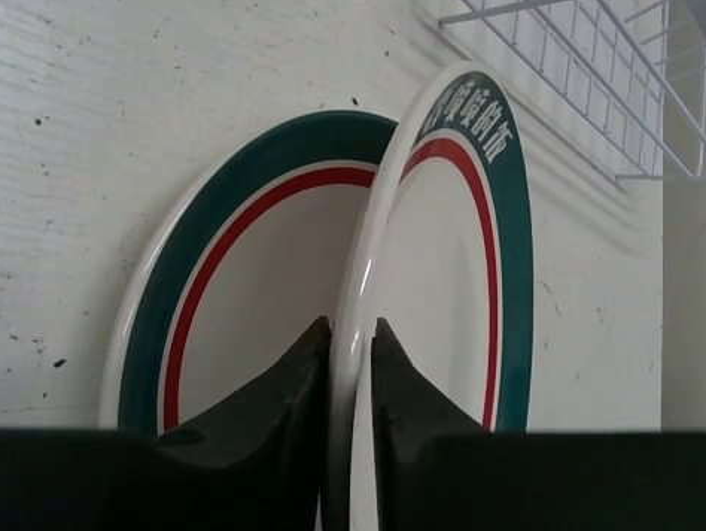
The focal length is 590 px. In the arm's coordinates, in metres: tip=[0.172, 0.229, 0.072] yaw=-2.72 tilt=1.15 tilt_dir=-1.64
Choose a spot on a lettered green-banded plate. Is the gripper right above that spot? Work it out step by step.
Lettered green-banded plate: pixel (444, 261)
Where the gripper would land: (227, 324)
Offset right in the picture ≈ 0.075 m
Offset up in the picture ≈ 0.023 m
Picture right, in the arm's axes = (cos(yaw), sin(yaw)) = (cos(-2.72), sin(-2.72)) = (-0.912, -0.409)
Picture up, in the arm's axes = (-sin(yaw), cos(yaw)) = (0.409, -0.912)
Move = offset right × picture right + offset up × picture up = 0.075 × (-0.912, -0.409) + 0.023 × (0.409, -0.912) = (-0.059, -0.052) m
Target = tip + move = (0.172, 0.229) + (-0.059, -0.052) = (0.113, 0.177) m
Distance to move = √((-0.059)² + (-0.052)²) = 0.079 m
Lined up (within 0.02 m)? 0.079 ≥ 0.02, so no
